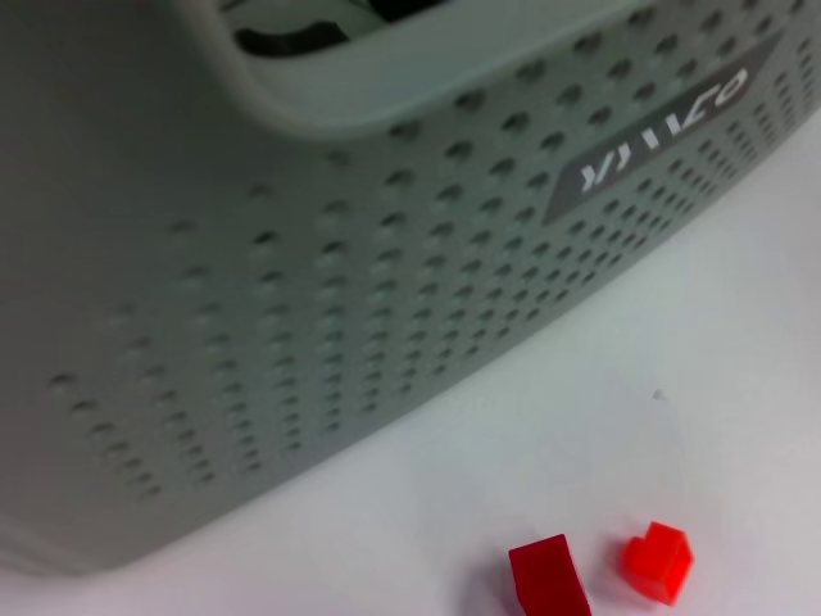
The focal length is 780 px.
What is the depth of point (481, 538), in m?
0.219
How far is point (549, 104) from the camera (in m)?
0.116
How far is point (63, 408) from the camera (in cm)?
10.6
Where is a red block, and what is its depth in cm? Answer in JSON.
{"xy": [657, 561], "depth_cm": 20.8}
